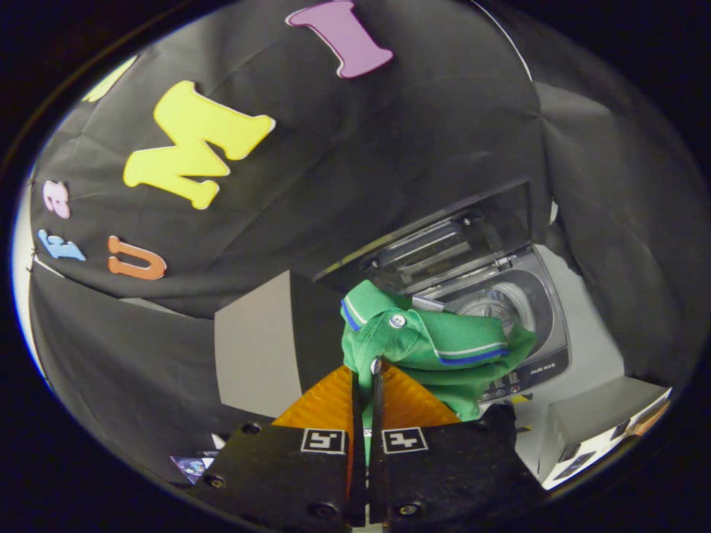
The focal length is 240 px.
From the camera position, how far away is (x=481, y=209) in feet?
0.930

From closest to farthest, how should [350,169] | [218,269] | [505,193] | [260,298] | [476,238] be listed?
[505,193] < [476,238] < [260,298] < [350,169] < [218,269]

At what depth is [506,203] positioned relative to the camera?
27.2 cm

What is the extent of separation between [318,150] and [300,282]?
1.186 feet

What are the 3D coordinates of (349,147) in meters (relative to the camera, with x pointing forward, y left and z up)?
(0.518, 0.018, 0.335)

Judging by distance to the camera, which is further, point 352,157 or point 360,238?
point 360,238

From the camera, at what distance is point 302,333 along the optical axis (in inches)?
14.31

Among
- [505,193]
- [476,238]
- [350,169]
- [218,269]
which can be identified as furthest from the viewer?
[218,269]

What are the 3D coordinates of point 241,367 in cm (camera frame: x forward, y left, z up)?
(42.1, 24.7, -24.4)

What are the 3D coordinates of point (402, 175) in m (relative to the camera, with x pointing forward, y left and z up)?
(0.640, -0.133, 0.304)

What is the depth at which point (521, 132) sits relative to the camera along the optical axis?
0.426 metres

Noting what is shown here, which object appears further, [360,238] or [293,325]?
[360,238]

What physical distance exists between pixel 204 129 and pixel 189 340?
1.093 metres

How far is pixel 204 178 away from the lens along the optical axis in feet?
1.475

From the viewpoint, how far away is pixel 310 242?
2.684 feet

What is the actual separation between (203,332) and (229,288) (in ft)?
1.282

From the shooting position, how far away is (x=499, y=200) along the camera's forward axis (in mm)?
266

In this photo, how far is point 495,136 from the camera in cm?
47.6

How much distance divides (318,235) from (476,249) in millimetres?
550

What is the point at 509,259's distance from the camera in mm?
388

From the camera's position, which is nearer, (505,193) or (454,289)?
(505,193)

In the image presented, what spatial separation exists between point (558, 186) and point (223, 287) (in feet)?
4.204

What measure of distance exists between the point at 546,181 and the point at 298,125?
0.714 metres
